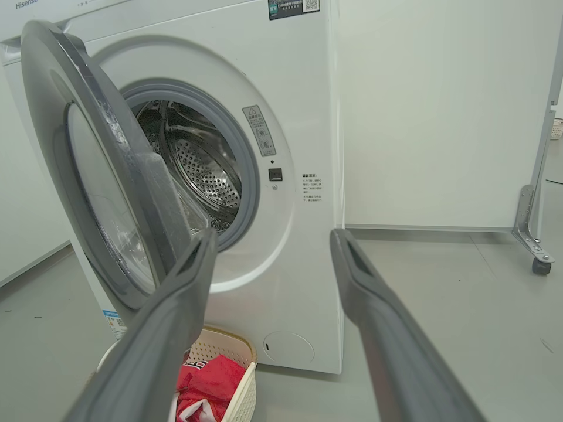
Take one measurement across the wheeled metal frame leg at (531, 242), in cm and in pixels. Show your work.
True size ≈ 25.6 cm
Edges: (519, 197), (541, 274)
Apparent size = √((541 − 519)² + (274 − 197)²) = 80 px
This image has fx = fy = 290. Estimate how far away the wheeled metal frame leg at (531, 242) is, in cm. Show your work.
Distance from the camera = focal length × true size / apparent size = 290 × 25.6 / 80 = 92.8 cm
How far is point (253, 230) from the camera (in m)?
0.548
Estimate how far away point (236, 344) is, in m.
0.619
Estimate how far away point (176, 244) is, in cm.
25.5
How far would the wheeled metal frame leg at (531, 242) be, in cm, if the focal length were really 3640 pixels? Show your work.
Distance from the camera = focal length × true size / apparent size = 3640 × 25.6 / 80 = 1164.8 cm
